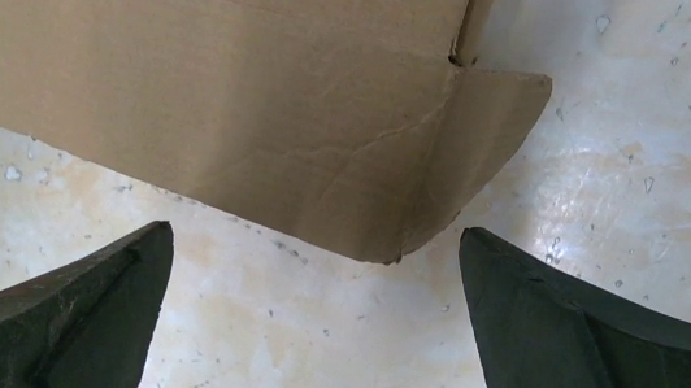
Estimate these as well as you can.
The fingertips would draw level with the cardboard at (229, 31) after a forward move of 0.034 meters.
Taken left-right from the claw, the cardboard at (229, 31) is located 0.021 meters left.
